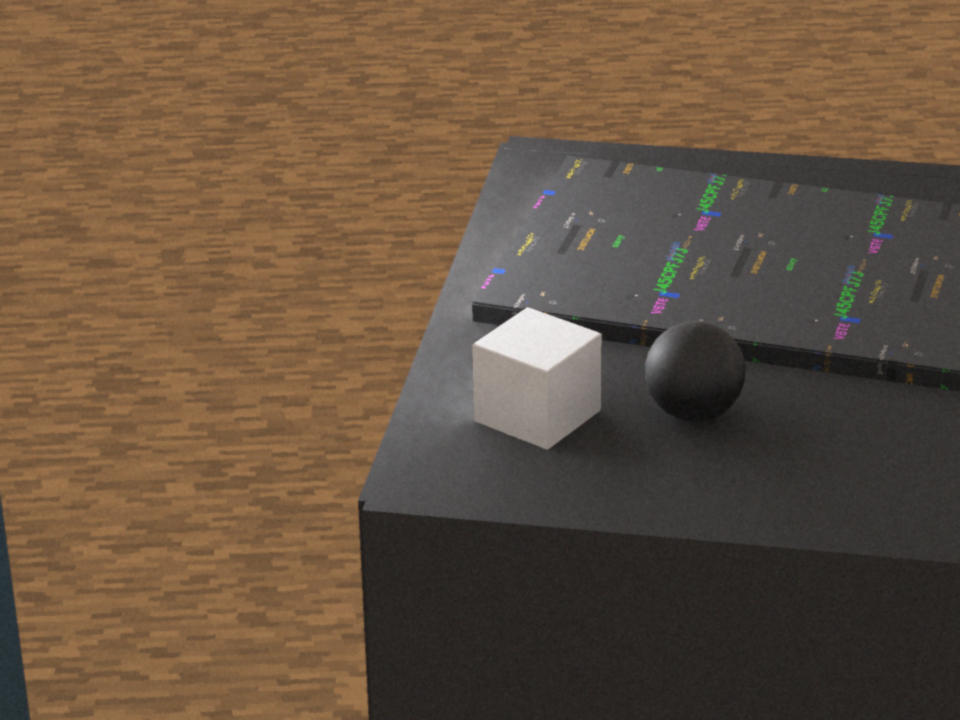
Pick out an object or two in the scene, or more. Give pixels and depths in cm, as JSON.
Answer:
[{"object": "ball", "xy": [695, 371], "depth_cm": 109.2}]

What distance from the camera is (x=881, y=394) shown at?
44.73 inches

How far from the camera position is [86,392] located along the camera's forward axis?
3710mm

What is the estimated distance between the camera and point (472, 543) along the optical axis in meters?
1.063

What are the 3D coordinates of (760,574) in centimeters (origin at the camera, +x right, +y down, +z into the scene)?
(11.2, 8.6, 104.5)

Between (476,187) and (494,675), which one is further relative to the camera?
(476,187)

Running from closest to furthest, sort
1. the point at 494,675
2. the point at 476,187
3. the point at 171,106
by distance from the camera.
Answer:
1. the point at 494,675
2. the point at 476,187
3. the point at 171,106

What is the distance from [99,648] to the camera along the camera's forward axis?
3.190 m

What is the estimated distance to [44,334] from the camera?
385.5 centimetres

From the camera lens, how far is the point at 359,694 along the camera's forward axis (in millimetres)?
3104

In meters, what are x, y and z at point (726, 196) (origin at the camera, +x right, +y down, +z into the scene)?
(0.121, -0.080, 1.279)

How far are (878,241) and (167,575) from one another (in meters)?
2.191

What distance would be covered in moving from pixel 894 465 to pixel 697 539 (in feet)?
0.331

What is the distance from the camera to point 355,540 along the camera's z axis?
3381mm

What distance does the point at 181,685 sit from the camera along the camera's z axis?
10.251 ft

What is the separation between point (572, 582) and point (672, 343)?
0.113 metres

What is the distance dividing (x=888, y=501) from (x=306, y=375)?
270.9cm
